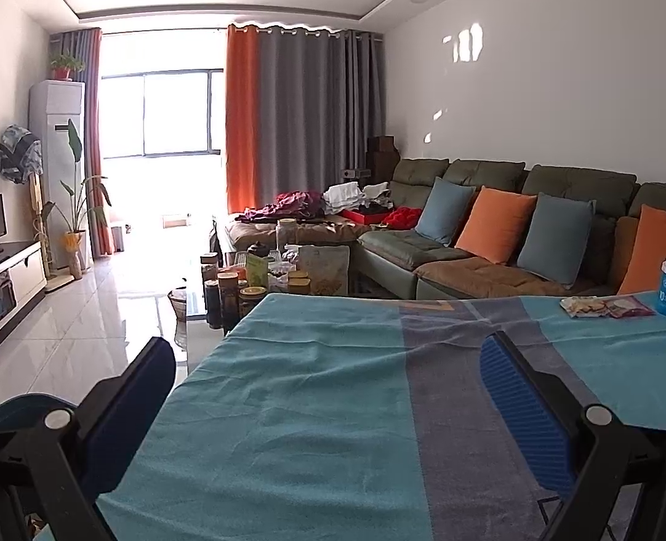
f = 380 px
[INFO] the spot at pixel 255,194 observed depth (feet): 12
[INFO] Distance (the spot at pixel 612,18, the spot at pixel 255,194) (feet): 11
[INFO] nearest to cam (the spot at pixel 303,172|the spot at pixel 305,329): spot at pixel 305,329
